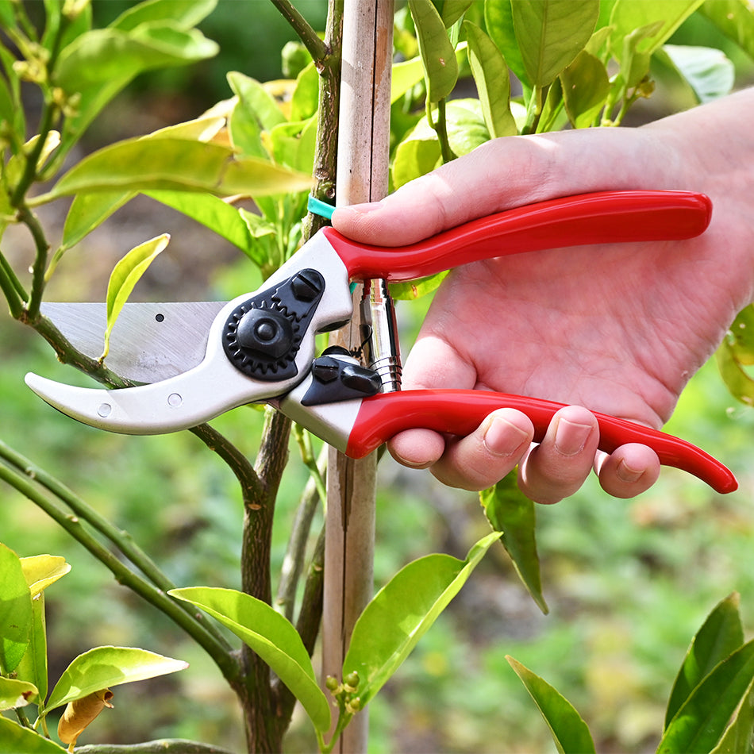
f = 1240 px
| farther from camera (the curved steel blade at column 212, row 371 vs the thin twig at column 300, row 539) | the thin twig |
| the pruning shears at column 340, row 382–the thin twig at column 300, row 539 distance | 88 mm |
| estimated depth of the spot at pixel column 331, row 621 | 421 mm |
| the pruning shears camera range | 381 mm |
| the black adjustment nut at column 265, row 333 observed depth | 380 mm |
